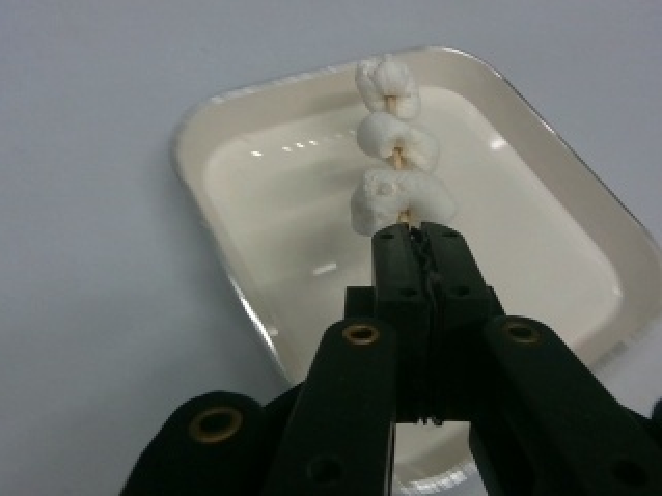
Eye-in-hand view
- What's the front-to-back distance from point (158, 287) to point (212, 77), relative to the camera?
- 5.1 cm
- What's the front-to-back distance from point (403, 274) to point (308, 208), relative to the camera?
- 8.7 cm
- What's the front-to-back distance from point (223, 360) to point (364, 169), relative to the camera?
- 4.4 cm
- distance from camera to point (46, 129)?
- 17.9 cm
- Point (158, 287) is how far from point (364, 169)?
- 9.1 cm
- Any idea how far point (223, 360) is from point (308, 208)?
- 6.4 cm
